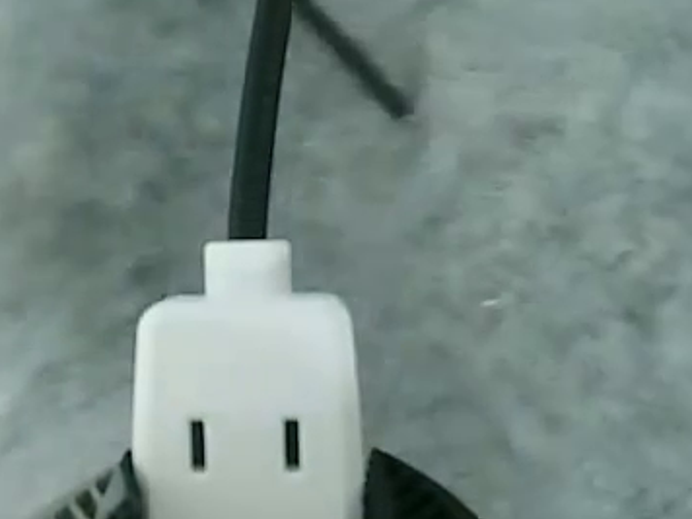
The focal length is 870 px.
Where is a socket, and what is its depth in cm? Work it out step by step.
Pixel: (251, 451)
Edges: (133, 457), (366, 457)
Apparent span = 366 - 133 = 233 px
Physical span: about 3.2 cm
Distance = focal length * physical span / apparent span = 870 * 3.2 / 233 = 11.9 cm
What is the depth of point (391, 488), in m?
0.115
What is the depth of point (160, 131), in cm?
16.9
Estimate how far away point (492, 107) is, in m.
0.158
